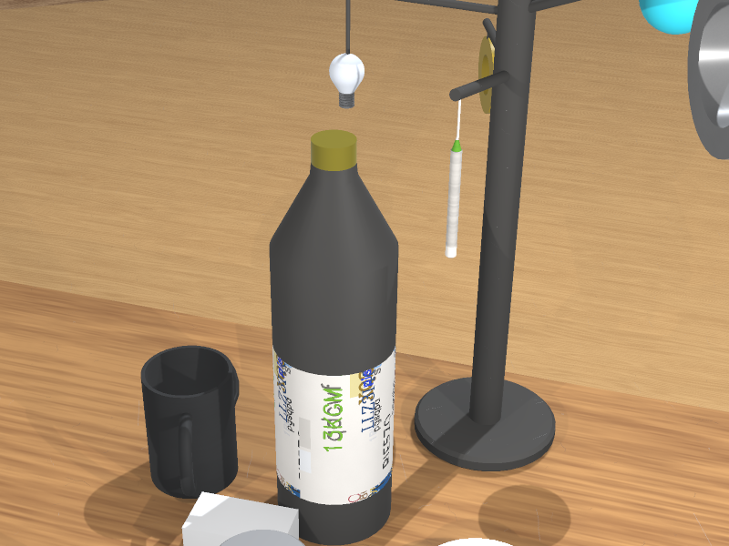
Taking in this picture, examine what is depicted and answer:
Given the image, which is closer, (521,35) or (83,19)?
(521,35)

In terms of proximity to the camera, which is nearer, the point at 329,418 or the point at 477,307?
the point at 329,418

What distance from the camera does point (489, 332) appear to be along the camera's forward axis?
942 mm

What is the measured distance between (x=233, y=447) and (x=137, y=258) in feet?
5.445

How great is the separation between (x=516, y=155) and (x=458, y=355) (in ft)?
4.569

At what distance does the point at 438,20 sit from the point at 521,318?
185.0cm

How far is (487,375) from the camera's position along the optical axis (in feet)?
3.159

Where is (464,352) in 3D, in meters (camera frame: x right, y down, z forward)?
(0.189, 0.151, 2.243)

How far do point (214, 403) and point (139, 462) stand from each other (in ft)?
0.380

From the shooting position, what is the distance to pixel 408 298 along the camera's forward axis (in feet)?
7.913

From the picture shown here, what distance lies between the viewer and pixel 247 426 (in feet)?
3.301

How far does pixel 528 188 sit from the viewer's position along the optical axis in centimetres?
285.4

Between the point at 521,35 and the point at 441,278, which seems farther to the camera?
the point at 441,278

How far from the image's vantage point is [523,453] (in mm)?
957

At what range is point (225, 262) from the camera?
2.529 meters

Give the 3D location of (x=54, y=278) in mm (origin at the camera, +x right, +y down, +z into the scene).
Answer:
(-646, 12, 2462)

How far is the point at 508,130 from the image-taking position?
2.801ft
